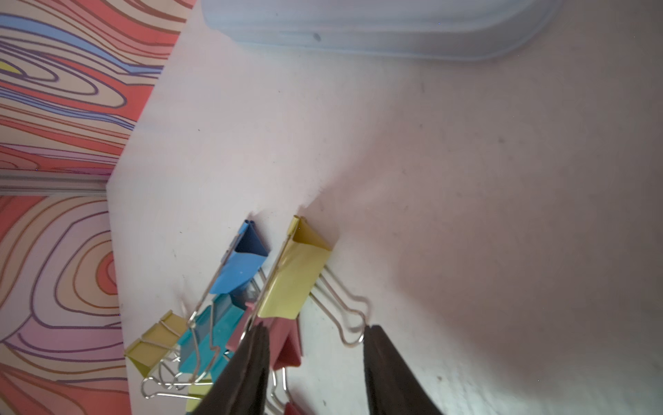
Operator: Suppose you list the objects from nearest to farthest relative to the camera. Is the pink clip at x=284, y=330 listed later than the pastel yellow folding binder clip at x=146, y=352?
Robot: No.
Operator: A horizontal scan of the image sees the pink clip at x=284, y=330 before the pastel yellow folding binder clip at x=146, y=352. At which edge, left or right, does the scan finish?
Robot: Left.
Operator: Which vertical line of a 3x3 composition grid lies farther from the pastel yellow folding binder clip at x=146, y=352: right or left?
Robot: Right.
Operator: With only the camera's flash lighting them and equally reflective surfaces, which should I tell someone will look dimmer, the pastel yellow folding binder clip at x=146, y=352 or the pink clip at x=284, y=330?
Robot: The pastel yellow folding binder clip.
